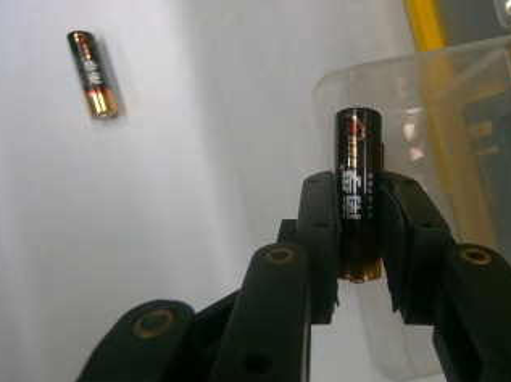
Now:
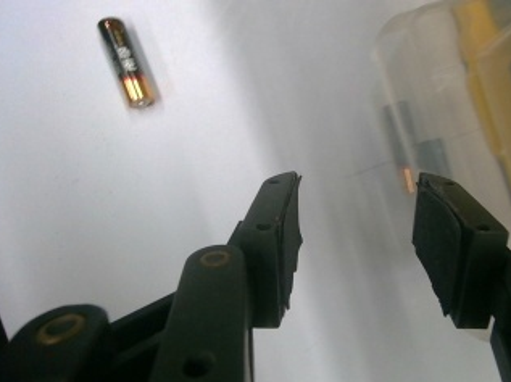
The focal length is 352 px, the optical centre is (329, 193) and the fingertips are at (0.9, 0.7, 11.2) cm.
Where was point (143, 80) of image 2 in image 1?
[108, 94]
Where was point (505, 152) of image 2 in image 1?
[453, 190]
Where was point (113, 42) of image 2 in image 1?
[81, 55]
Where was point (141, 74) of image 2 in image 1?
[106, 88]
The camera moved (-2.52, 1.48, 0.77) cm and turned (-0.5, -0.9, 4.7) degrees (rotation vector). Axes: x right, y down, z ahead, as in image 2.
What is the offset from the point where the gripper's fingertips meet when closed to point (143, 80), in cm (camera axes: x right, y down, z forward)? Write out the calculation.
Match in image 1: (108, 94)
Lens distortion: small
Without the rotation = (108, 94) rotated by (0.5, 0.9, -4.7) degrees = (108, 110)
Disparity in x = 108 - 143 = -35 px
Pixels from centre = 108 - 329 = -221 px
Depth = (focal length * move right - pixels from centre * move ahead) / disparity = (352 * (-2.52) - (-221) * 0.77) / (-35) = (-887.04 - (-170.17)) / (-35) = -716.87 / (-35) = 20.5 cm
Right of the camera ~ -11.0 cm
Down from the camera ~ -6.6 cm
Offset = (right, down, depth) - fingertips = (-11.0, -6.6, 20.5) - (0.9, 0.7, 11.2) = (-11.9, -7.3, 9.3) cm
Would closing now pinch that exact spot? no
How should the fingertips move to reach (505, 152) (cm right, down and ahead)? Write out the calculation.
Match in image 1: (453, 190)
Lens distortion: small
Without the rotation = (453, 190) rotated by (0.5, 0.9, -4.7) degrees = (458, 176)
Disparity in x = 458 - 505 = -47 px
Pixels from centre = 458 - 329 = 129 px
Depth = (focal length * move right - pixels from centre * move ahead) / disparity = (352 * (-2.52) - 129 * 0.77) / (-47) = (-887.04 - 99.33) / (-47) = -986.37 / (-47) = 21.0 cm
Right of the camera = (x - centre x) * depth / focal length = (505 - 329) * 21.0 / 352 = 10.5 cm
Down from the camera = (y - centre y) * depth / focal length = (152 - 193) * 21.0 / 352 = -2.4 cm
Offset = (right, down, depth) - fingertips = (10.5, -2.4, 21.0) - (0.9, 0.7, 11.2) = (9.6, -3.1, 9.8) cm
Would closing now pinch that exact spot? no
